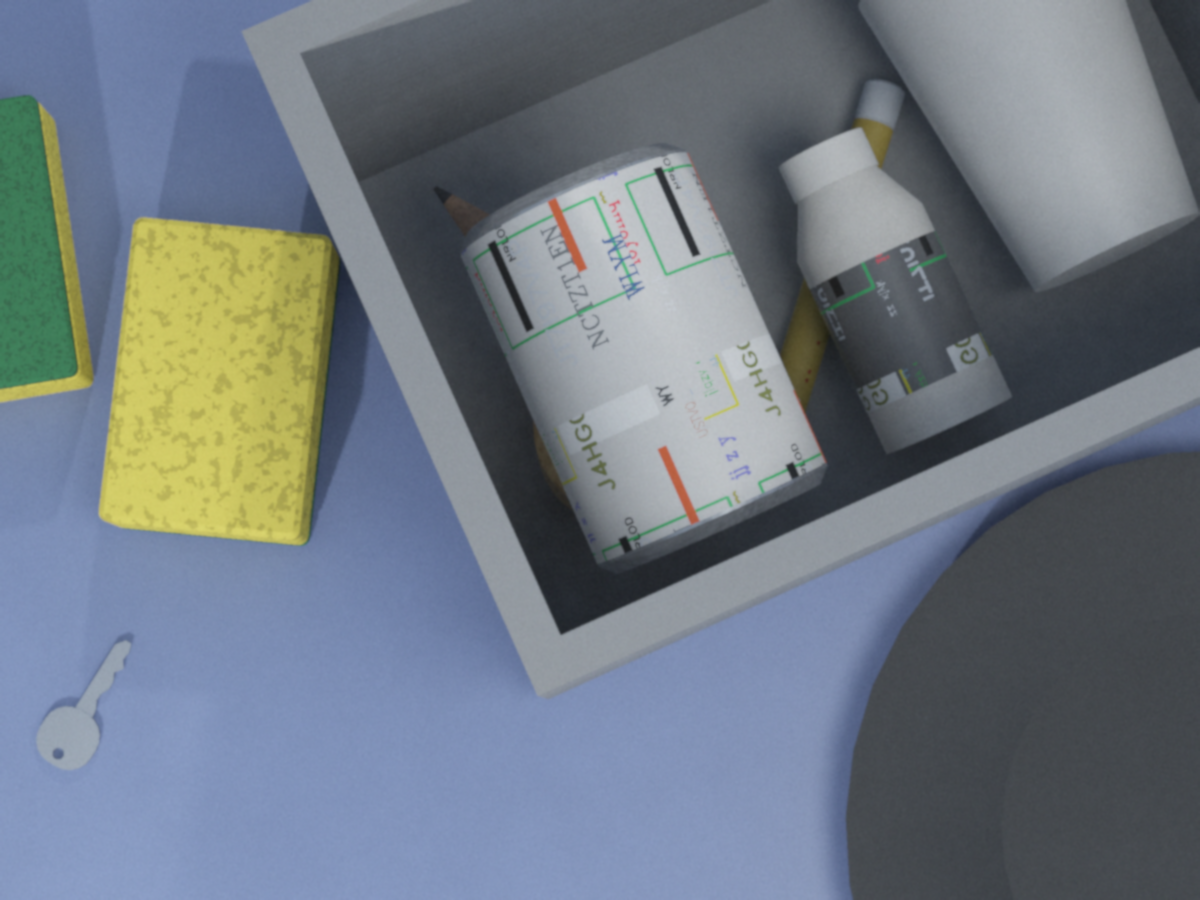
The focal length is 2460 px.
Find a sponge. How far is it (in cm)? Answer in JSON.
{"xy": [220, 382], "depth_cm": 80.4}
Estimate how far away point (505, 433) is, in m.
0.834
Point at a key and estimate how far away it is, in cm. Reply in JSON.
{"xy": [80, 720], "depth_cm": 82.4}
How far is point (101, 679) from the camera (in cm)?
82.6
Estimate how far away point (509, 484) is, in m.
0.833
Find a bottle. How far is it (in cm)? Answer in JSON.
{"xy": [888, 295], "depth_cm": 78.3}
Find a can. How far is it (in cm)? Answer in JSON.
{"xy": [642, 355], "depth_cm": 69.4}
